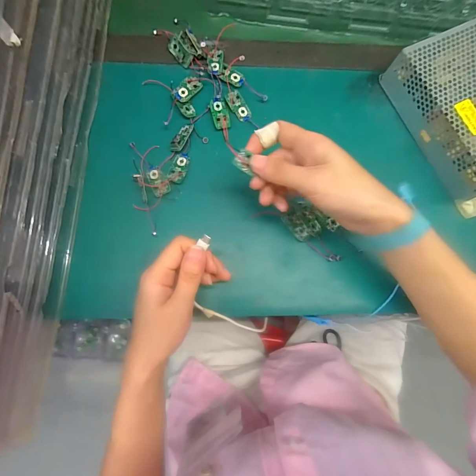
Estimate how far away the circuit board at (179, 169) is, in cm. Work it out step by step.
Endpoints: (184, 154), (173, 183)
True size ≈ 3.5 cm
Size in the image = √((184 − 173)² + (183 − 154)²) = 31 px
Focal length ≈ 290 px
Distance from the camera = focal length × true size / size in the image = 290 × 3.5 / 31 = 32.7 cm
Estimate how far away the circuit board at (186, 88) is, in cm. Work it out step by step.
Endpoints: (176, 100), (198, 78)
True size ≈ 3.6 cm
Size in the image = √((198 − 176)² + (100 − 78)²) = 31 px
Distance from the camera = focal length × true size / size in the image = 290 × 3.6 / 31 = 33.7 cm
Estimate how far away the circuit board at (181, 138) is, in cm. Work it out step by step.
Endpoints: (192, 123), (172, 152)
True size ≈ 4.0 cm
Size in the image = √((192 − 172)² + (152 − 123)²) = 35 px
Distance from the camera = focal length × true size / size in the image = 290 × 4.0 / 35 = 33.1 cm
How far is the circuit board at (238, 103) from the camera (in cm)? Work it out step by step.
Endpoints: (229, 91), (247, 121)
True size ≈ 4.2 cm
Size in the image = √((247 − 229)² + (121 − 91)²) = 35 px
Distance from the camera = focal length × true size / size in the image = 290 × 4.2 / 35 = 34.8 cm
